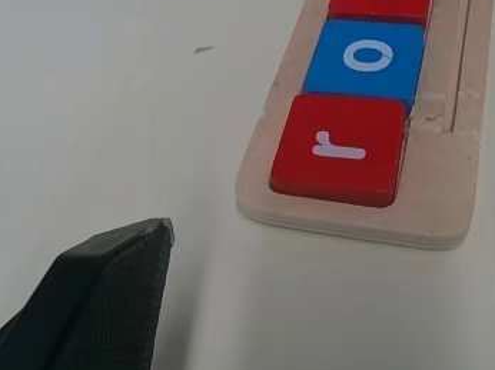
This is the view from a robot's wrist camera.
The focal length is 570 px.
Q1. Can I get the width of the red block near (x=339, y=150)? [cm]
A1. 3.0 centimetres.

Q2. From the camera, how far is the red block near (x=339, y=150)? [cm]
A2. 14.0 centimetres.

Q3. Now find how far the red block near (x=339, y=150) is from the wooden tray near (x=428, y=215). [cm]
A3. 2.7 centimetres.

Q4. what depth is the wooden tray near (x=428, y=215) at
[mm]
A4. 133 millimetres.

